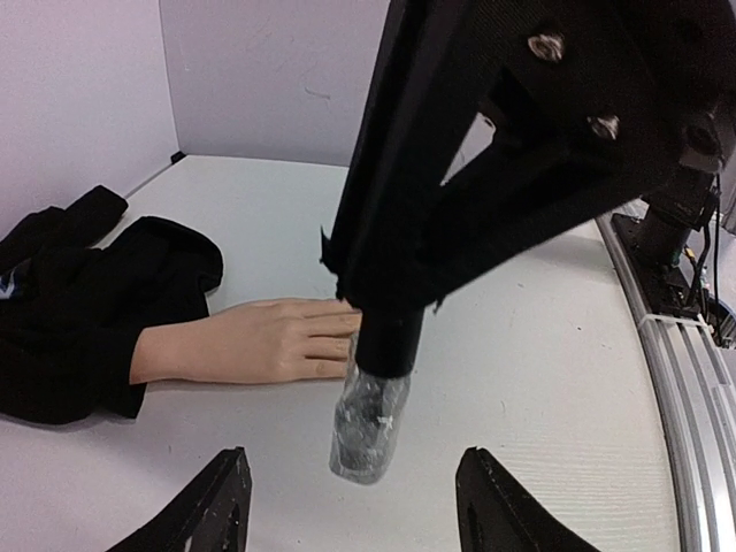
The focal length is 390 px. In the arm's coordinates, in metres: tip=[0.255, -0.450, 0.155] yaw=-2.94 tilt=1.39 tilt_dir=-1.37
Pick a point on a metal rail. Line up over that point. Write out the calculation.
Metal rail: pixel (677, 344)
Going straight down, the gripper lands at: (359, 467)
Error right in the image ≈ 0.311 m
Error up in the image ≈ 0.148 m
Image right, in the arm's axes = (cos(yaw), sin(yaw)) = (cos(-2.94), sin(-2.94)) = (-0.980, -0.200)
Image up, in the arm's axes = (-sin(yaw), cos(yaw)) = (0.200, -0.980)
Move = error right × image right + error up × image up = 0.311 × (-0.980, -0.200) + 0.148 × (0.200, -0.980) = (-0.275, -0.207) m
New position = tip + move = (0.255, -0.450) + (-0.275, -0.207) = (-0.020, -0.657) m
Length of the move = √((-0.275)² + (-0.207)²) = 0.344 m
Already lined up (within 0.02 m)? 0.344 ≥ 0.02, so no
